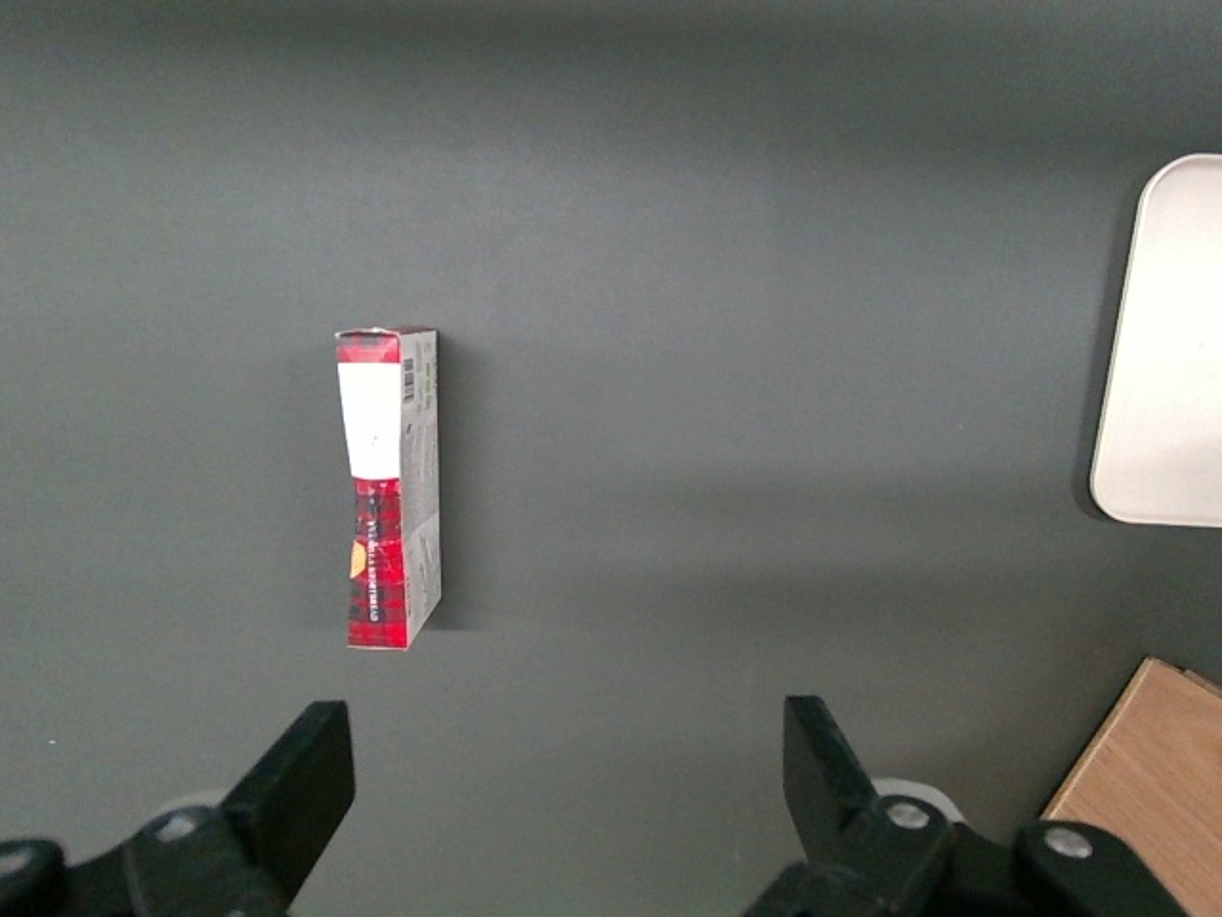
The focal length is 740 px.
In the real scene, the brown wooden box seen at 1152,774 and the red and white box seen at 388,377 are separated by 597 mm, point to point.
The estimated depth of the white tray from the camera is 536 mm.
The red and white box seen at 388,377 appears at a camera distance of 429 mm.
